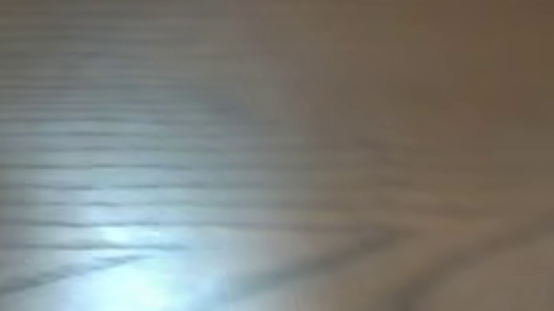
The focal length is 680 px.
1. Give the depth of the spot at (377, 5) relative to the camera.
The depth is 10.3 inches.
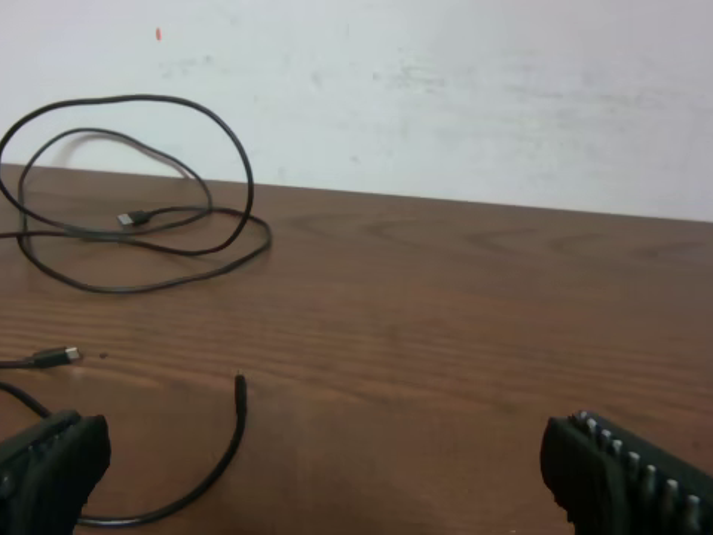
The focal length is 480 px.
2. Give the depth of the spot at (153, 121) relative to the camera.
The depth is 22.2 inches.
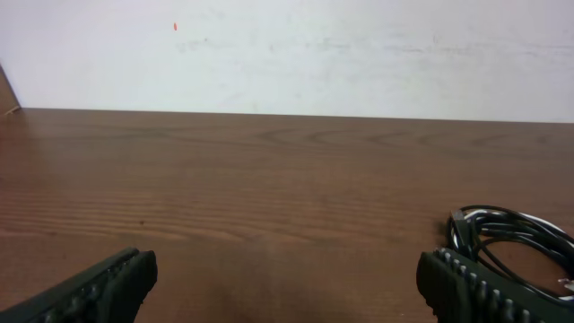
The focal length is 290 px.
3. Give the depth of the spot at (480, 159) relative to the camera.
The depth is 19.1 inches.
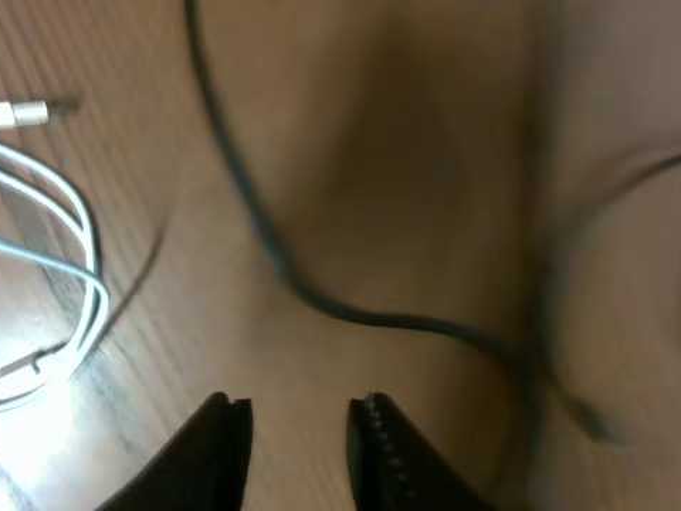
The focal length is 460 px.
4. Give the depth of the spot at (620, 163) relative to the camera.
The depth is 10.5 inches.
